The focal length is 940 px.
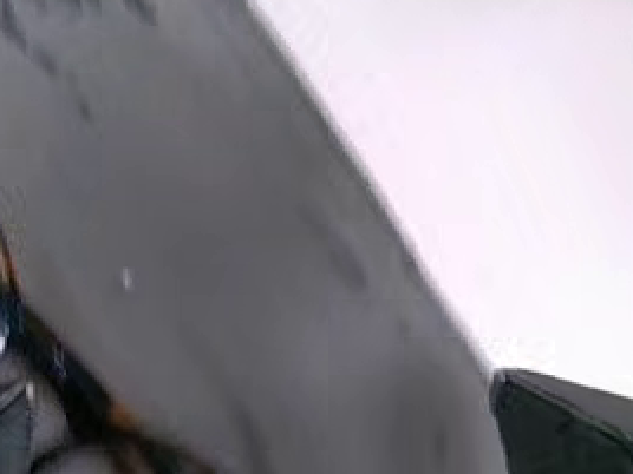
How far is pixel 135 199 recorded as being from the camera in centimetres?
18.0

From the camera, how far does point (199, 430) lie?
16.9 centimetres

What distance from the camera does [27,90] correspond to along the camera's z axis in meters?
0.176

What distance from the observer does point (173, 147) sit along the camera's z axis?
0.188 m

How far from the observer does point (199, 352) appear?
0.575ft

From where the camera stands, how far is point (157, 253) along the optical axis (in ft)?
0.583

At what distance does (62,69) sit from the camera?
18.1 centimetres

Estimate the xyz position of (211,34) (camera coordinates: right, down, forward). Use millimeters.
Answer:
(-23, -43, 204)

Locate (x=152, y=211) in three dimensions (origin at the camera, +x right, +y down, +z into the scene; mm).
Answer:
(-32, -5, 181)

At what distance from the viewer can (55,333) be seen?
0.526 ft

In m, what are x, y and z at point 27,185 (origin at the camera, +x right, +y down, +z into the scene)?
(-0.053, -0.010, 0.169)

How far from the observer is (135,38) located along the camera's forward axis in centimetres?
19.3
